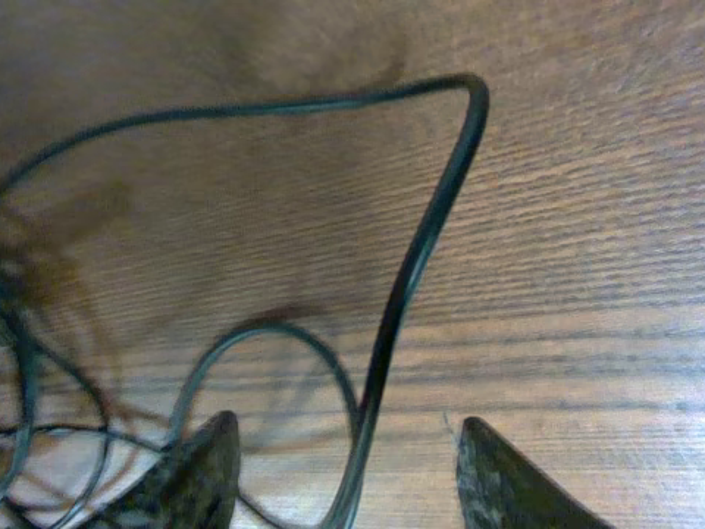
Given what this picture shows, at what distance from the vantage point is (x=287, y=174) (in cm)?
15.2

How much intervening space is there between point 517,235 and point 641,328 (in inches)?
1.54

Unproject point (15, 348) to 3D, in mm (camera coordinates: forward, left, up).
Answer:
(206, 147, -37)

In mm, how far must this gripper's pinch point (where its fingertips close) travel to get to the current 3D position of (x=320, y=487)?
84

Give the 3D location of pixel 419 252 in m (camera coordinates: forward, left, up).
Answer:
(0.140, -0.020, 0.004)

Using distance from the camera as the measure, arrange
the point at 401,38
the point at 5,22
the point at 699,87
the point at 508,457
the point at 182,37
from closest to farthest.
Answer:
1. the point at 508,457
2. the point at 699,87
3. the point at 401,38
4. the point at 182,37
5. the point at 5,22

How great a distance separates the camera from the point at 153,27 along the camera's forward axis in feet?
0.528

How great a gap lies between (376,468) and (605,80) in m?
0.132

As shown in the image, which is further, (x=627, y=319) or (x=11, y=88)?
(x=11, y=88)

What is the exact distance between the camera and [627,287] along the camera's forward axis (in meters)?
0.122

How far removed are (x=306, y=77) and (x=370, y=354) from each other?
0.289 ft

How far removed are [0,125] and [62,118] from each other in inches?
1.40

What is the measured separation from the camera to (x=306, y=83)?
0.475 feet

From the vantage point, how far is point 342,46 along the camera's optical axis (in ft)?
0.456

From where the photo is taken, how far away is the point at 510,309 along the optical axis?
134 mm

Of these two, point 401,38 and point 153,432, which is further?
point 153,432

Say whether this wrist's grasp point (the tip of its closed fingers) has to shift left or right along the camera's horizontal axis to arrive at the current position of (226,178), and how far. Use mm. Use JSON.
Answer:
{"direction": "left", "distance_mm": 42}

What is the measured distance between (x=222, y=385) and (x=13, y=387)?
0.117 m

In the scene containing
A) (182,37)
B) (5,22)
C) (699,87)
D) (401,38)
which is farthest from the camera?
(5,22)

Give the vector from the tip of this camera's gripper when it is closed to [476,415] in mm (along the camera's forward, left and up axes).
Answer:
(47, -37, -10)

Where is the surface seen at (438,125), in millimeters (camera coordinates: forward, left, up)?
(133, -24, 39)

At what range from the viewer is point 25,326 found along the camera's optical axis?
0.678ft

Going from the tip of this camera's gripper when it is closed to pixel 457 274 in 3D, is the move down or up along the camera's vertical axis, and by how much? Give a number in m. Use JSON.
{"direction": "up", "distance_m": 0.032}

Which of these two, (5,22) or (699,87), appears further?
(5,22)

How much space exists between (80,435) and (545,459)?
7.46 inches

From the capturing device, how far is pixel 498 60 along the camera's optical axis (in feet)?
0.409

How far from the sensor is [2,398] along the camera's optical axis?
0.223 m
